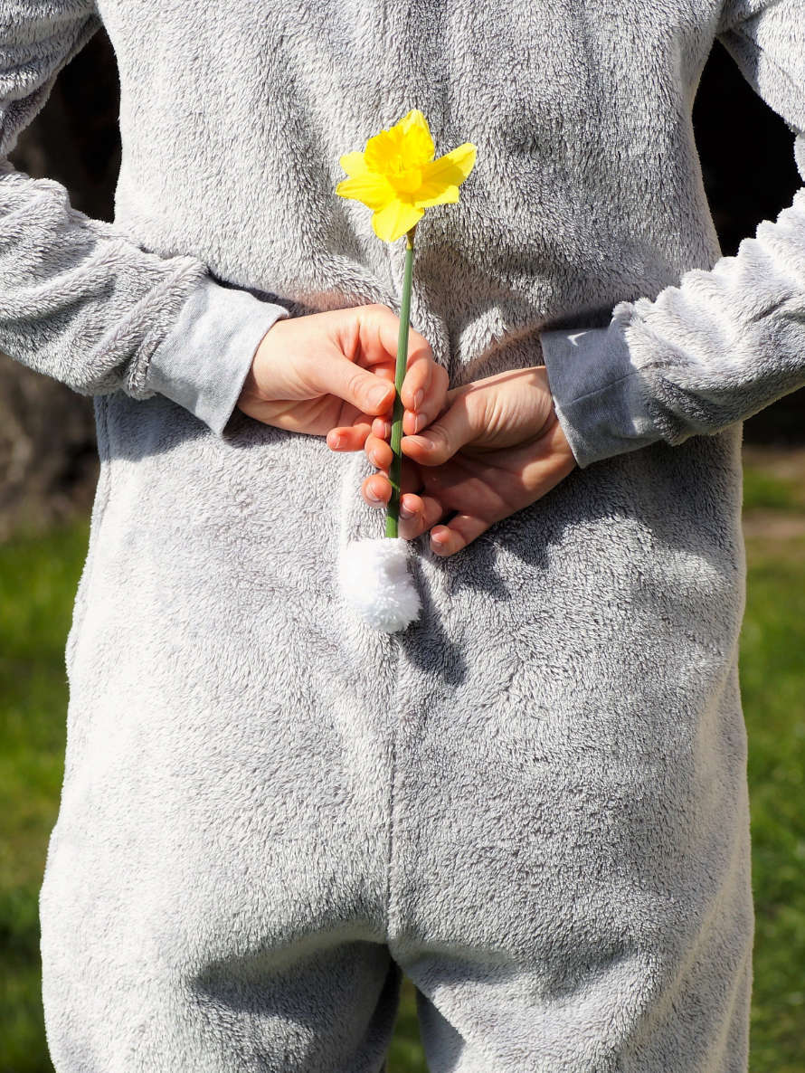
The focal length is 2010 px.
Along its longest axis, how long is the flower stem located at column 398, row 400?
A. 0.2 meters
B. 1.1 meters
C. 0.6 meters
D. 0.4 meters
A.
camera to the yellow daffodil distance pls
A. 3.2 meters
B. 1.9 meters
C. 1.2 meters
C.
